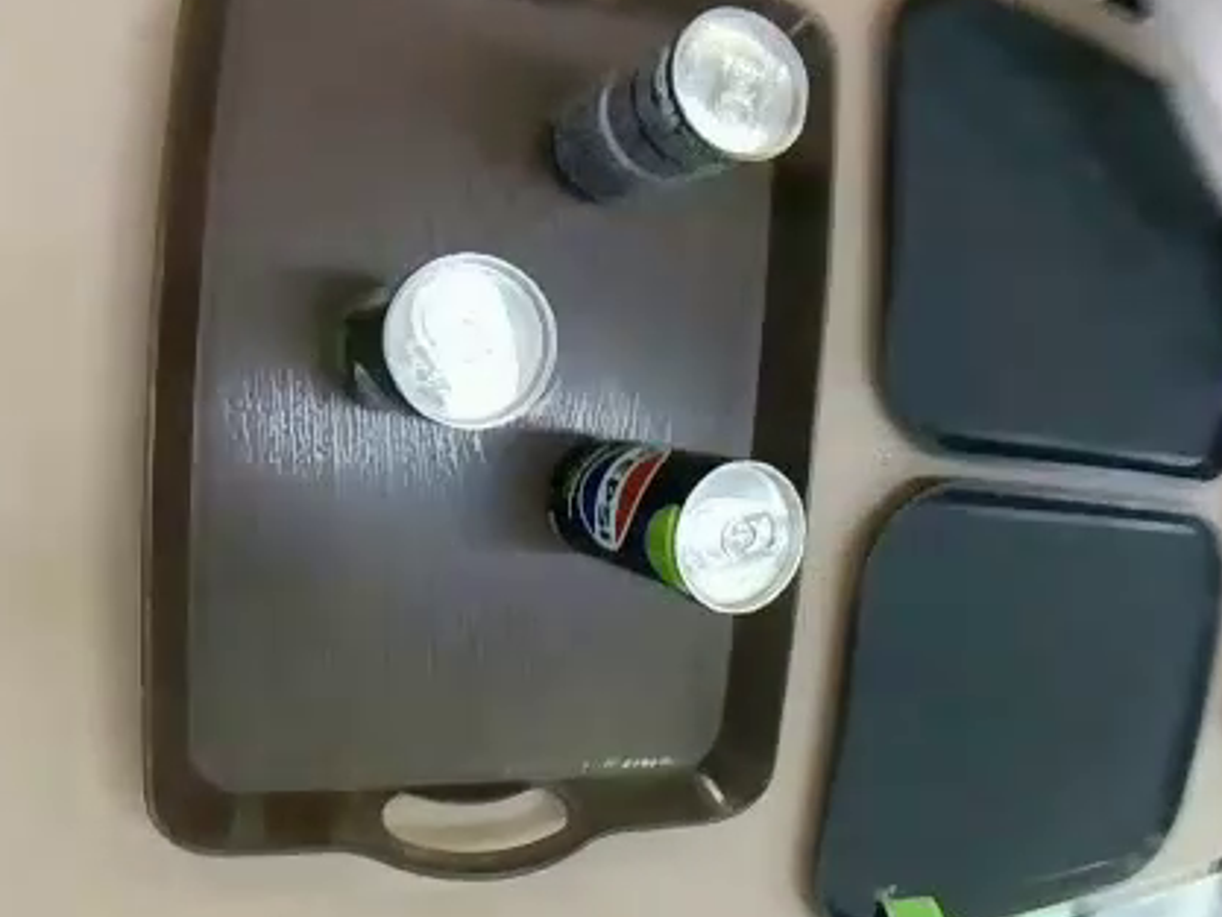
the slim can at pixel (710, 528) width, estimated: 4.6 cm
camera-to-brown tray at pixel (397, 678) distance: 44.7 cm
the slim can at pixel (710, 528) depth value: 34.2 cm
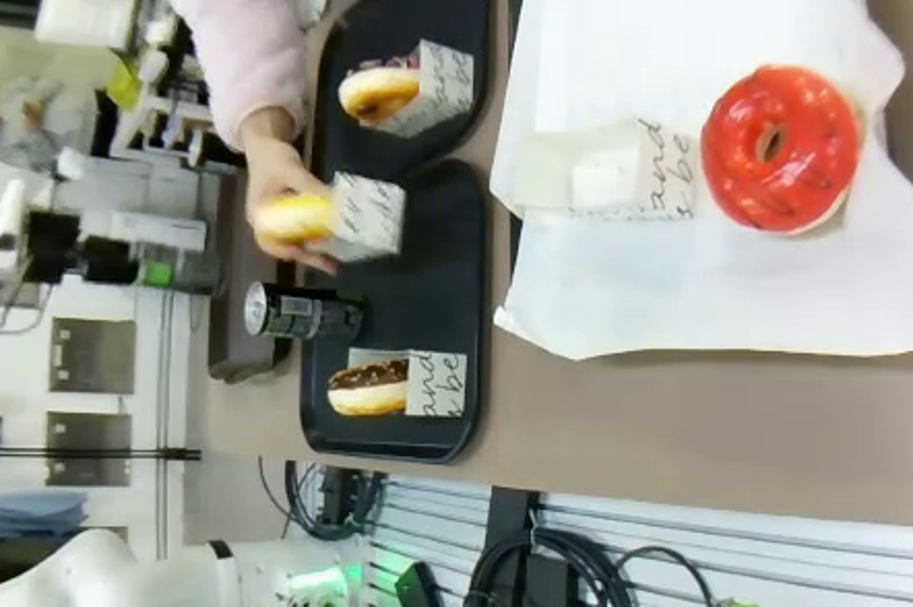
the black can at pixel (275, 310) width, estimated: 4.9 cm
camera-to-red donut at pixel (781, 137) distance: 35.4 cm
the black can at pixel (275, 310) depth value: 68.7 cm
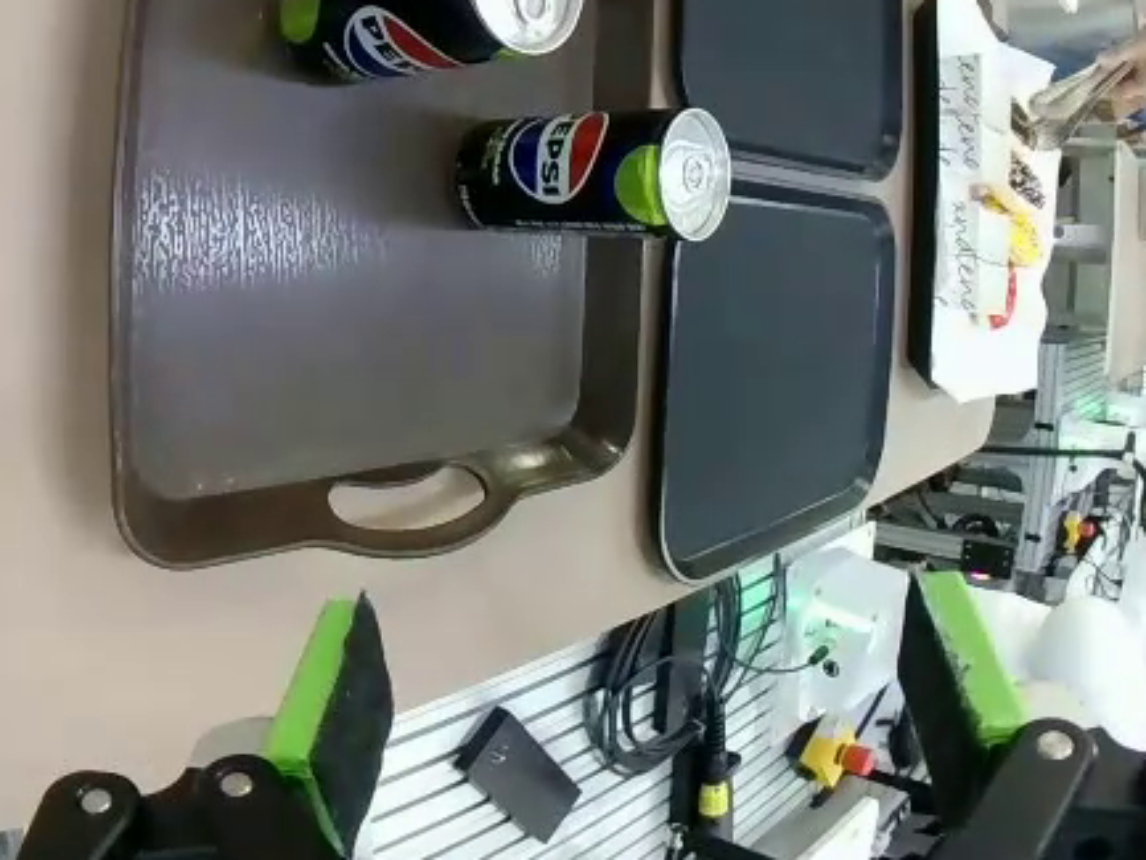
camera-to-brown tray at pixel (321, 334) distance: 38.3 cm
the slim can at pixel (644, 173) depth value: 34.9 cm
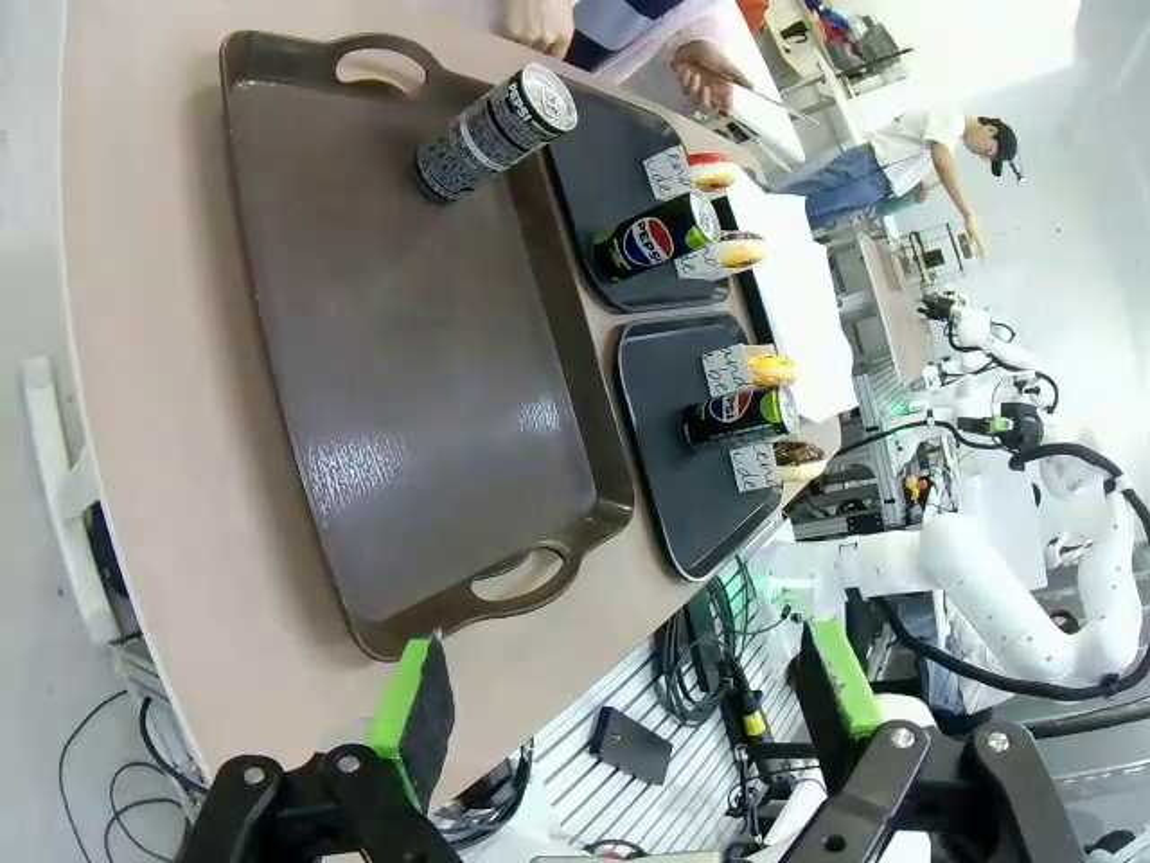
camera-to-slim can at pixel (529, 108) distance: 36.0 cm
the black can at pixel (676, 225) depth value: 55.0 cm
